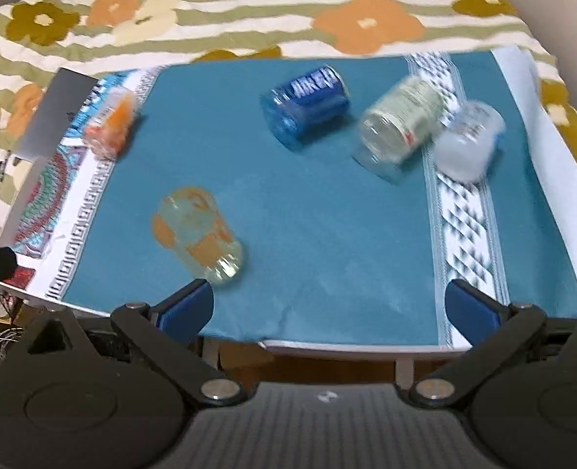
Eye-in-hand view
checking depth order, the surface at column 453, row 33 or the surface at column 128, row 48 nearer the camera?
surface at column 453, row 33
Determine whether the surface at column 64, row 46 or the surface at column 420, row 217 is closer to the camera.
surface at column 420, row 217
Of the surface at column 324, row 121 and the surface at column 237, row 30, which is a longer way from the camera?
surface at column 237, row 30
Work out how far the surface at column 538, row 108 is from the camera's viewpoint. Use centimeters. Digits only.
32.2
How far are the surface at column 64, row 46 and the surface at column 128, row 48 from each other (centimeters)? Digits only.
31.5
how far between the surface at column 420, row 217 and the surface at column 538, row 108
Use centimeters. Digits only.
19.2
